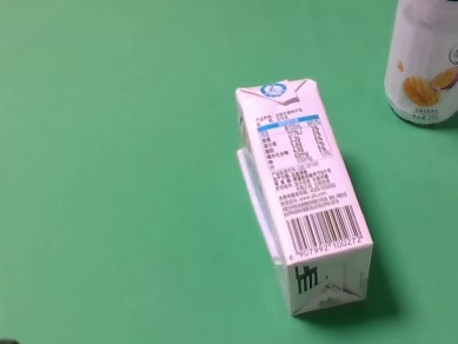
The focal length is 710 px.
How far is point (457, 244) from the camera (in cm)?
36.4
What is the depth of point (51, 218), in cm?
37.5
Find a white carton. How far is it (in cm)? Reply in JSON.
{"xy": [307, 210], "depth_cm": 30.8}
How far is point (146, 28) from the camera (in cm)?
45.0
